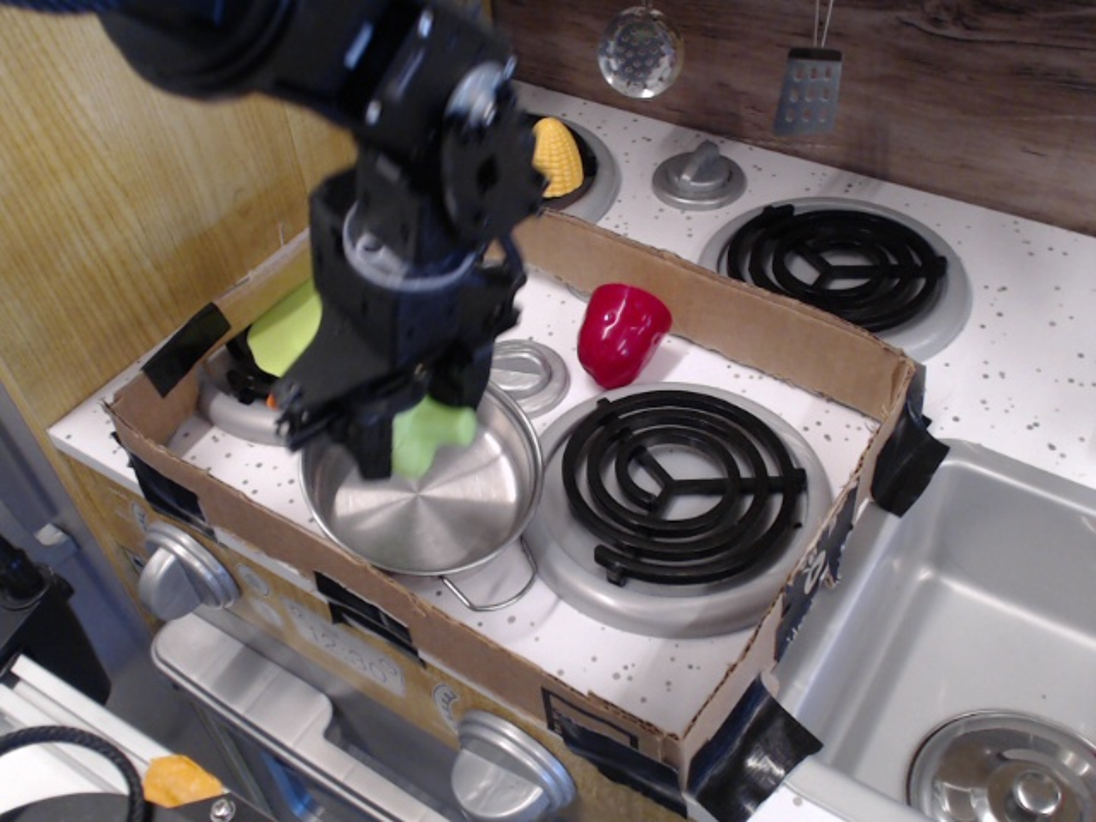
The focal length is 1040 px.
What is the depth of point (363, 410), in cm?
34.5
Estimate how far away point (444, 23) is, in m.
0.23
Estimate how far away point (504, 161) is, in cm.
27.8
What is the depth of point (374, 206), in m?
0.30
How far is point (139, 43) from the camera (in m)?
0.19
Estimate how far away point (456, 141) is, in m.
0.26
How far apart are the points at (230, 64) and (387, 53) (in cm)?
4.7
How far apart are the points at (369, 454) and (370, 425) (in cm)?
1.8
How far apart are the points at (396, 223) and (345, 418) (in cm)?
8.1
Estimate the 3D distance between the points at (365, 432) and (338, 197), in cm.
7.8
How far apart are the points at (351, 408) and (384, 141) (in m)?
0.12
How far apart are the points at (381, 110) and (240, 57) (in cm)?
4.7
